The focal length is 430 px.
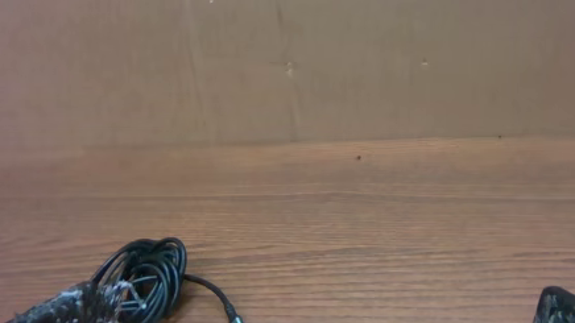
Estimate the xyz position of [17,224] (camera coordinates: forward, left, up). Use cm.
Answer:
(56.2, 33.1, -7.8)

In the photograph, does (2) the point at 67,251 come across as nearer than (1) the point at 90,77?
Yes

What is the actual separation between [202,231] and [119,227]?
0.107 m

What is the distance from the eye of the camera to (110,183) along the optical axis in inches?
24.82

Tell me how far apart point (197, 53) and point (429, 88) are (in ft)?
1.120

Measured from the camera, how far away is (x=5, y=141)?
2.678 ft

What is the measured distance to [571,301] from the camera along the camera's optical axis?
0.079m

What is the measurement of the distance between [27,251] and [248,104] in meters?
0.333

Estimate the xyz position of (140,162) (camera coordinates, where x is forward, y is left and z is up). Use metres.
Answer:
(0.685, 0.225, -0.001)

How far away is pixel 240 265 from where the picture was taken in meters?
0.414

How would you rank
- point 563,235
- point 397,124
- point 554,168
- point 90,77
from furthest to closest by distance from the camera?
point 90,77
point 397,124
point 554,168
point 563,235

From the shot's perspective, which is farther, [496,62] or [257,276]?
[496,62]

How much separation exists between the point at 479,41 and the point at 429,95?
0.095 m

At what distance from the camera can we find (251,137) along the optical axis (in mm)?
681

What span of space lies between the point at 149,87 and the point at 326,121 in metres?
0.284

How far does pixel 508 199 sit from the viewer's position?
43.8cm

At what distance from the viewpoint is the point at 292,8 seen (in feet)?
1.896

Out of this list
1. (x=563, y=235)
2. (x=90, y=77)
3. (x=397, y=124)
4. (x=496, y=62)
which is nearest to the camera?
(x=563, y=235)

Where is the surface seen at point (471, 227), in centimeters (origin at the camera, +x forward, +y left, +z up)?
(40.5, -18.0, -6.5)

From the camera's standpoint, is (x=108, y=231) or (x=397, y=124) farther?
(x=397, y=124)

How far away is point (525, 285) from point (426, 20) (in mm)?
353

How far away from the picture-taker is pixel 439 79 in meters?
0.565

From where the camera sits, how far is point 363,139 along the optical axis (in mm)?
632
